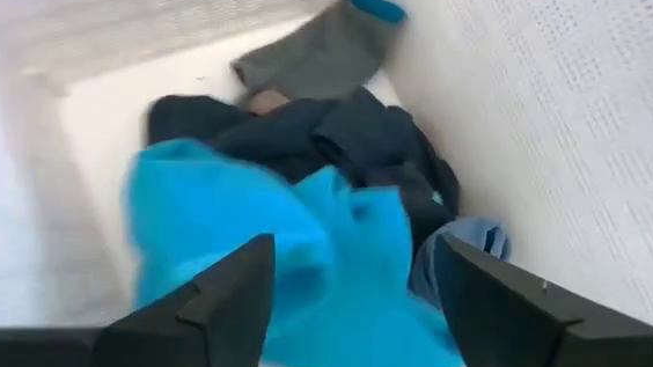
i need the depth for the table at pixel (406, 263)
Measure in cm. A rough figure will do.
No table visible
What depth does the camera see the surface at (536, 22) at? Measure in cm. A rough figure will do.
20 cm
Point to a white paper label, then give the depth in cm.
No white paper label visible
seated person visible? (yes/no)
No
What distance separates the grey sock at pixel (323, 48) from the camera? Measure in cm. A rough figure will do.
31 cm
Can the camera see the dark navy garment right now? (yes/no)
Yes
